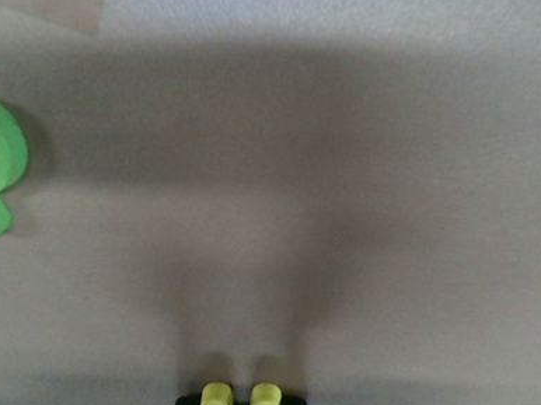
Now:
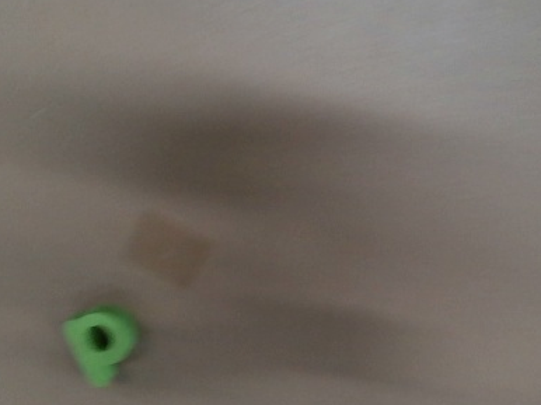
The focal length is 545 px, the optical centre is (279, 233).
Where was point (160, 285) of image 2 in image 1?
[45, 38]
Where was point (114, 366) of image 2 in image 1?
[5, 215]
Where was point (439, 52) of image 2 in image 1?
out of view
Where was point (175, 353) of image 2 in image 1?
[104, 172]
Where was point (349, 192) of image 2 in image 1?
out of view
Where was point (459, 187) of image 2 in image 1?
out of view
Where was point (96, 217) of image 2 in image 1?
out of view
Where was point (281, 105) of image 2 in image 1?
out of view
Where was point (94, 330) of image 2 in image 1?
out of view
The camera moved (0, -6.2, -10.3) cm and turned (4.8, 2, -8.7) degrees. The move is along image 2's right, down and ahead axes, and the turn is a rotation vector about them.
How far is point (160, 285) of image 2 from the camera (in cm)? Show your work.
Match in image 1: (45, 38)
Lens distortion: small
Corrected for the turn = (45, 38) rotated by (-4.8, -2, 8.7) degrees = (58, 52)
Disparity in y = 52 - 285 = -233 px
Pixels from centre = 52 - 233 = -181 px
Depth = (focal length × move down - pixels from centre × move ahead) / disparity = (545 × (-6.2) - (-181) × (-10.3)) / (-233) = (-3379 - 1864.3) / (-233) = -5243.3 / (-233) = 22.5 cm
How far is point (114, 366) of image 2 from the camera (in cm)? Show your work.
Match in image 1: (5, 215)
Lens distortion: small
Corrected for the turn = (5, 215) rotated by (-4.8, -2, 8.7) degrees = (-16, 217)
Disparity in y = 217 - 366 = -149 px
Pixels from centre = 217 - 233 = -16 px
Depth = (focal length × move down - pixels from centre × move ahead) / disparity = (545 × (-6.2) - (-16) × (-10.3)) / (-149) = (-3379 - 164.8) / (-149) = -3543.8 / (-149) = 23.8 cm
